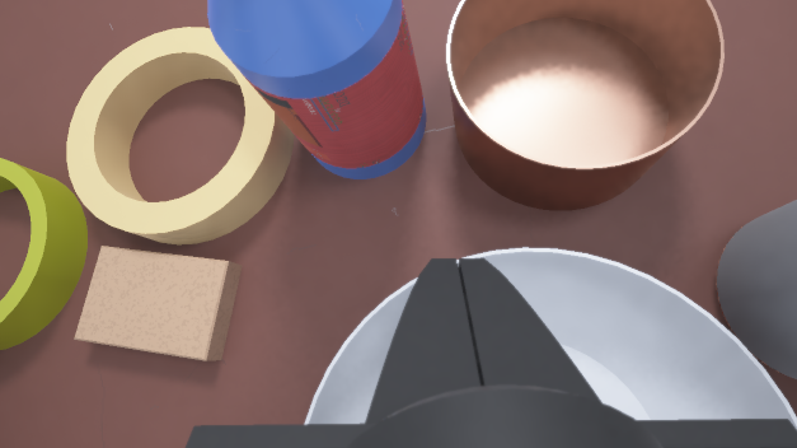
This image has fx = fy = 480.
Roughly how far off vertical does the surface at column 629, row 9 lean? 1 degree
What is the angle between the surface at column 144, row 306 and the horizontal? 0 degrees
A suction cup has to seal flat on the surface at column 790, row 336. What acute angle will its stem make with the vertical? 90 degrees
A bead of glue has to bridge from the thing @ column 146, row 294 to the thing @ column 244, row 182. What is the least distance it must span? 0.6 cm
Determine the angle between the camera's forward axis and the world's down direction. 17 degrees
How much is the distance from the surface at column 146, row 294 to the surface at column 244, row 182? 6.7 cm
